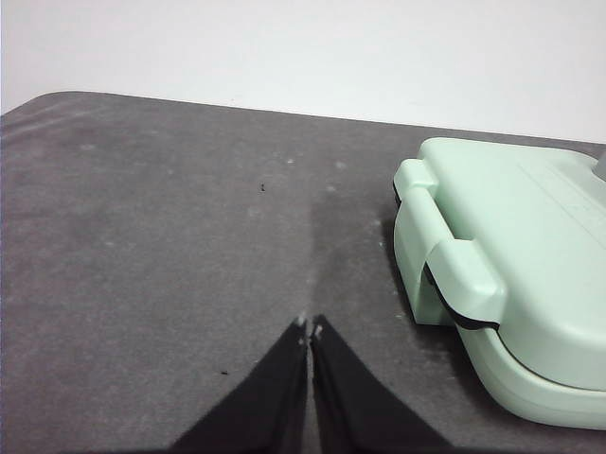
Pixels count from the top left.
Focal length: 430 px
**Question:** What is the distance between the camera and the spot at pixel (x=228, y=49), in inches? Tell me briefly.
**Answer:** The estimated depth of the spot at pixel (x=228, y=49) from the camera is 25.7 inches.

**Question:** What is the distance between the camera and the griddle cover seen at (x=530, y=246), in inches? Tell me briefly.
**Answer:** The estimated depth of the griddle cover seen at (x=530, y=246) from the camera is 9.6 inches.

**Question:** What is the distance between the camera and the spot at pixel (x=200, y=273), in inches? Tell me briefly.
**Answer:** The estimated depth of the spot at pixel (x=200, y=273) from the camera is 12.9 inches.

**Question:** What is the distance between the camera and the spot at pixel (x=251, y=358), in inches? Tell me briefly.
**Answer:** The estimated depth of the spot at pixel (x=251, y=358) from the camera is 10.4 inches.

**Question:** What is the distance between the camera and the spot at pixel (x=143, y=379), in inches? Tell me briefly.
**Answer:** The estimated depth of the spot at pixel (x=143, y=379) from the camera is 9.7 inches.

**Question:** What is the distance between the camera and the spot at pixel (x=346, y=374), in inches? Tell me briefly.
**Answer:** The estimated depth of the spot at pixel (x=346, y=374) from the camera is 3.4 inches.

